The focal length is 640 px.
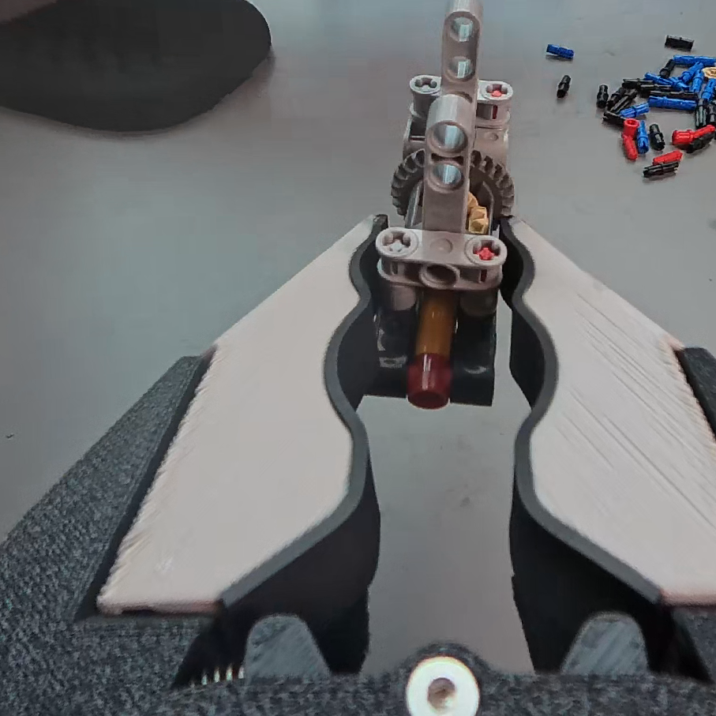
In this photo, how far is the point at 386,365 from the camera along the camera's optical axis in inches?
4.51

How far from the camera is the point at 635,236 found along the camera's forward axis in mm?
249

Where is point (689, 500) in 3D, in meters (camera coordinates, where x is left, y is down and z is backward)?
(-0.039, 0.016, -0.070)

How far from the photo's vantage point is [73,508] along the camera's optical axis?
79 mm

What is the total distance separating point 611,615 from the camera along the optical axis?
67 mm

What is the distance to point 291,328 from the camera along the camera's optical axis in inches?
3.99

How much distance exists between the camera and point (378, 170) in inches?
11.53

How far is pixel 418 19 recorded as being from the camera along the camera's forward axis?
1.250 feet

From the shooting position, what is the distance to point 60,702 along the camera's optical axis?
0.207 ft

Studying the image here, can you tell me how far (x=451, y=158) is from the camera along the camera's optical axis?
11.0cm
